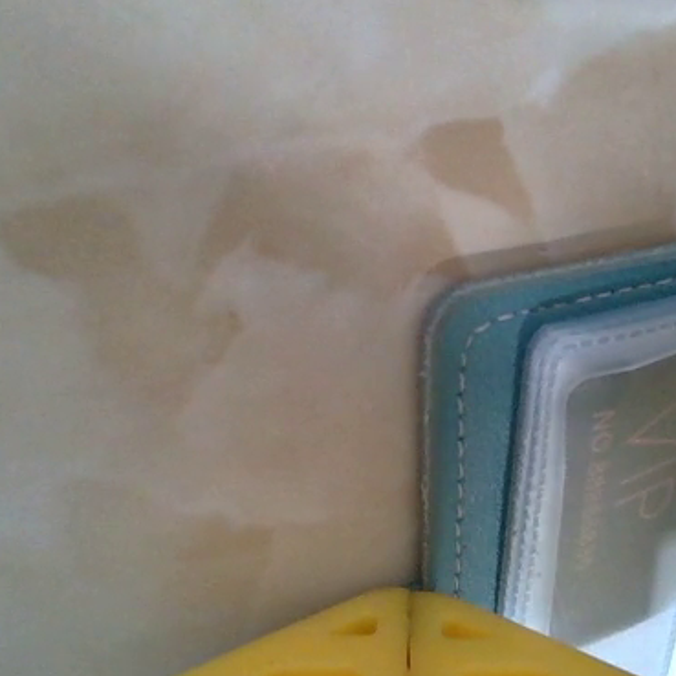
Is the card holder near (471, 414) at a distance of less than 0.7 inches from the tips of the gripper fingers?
No.
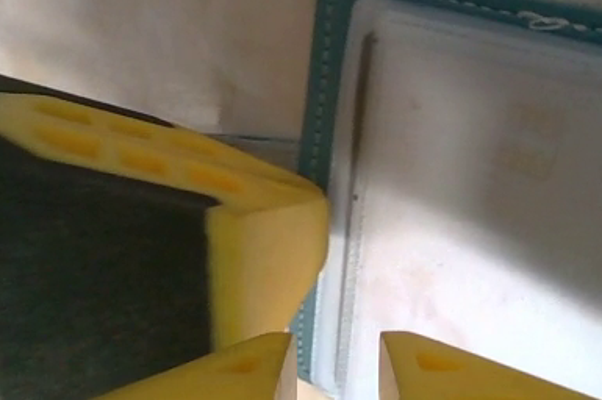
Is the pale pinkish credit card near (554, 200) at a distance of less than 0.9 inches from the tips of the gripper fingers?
No.
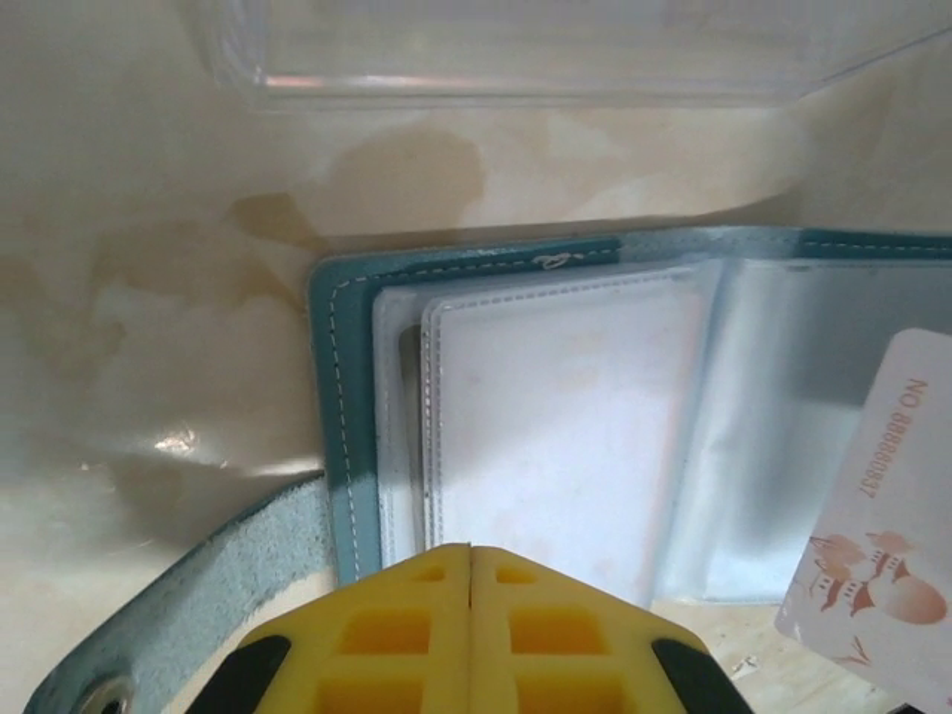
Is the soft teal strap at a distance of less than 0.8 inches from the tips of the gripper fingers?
No.
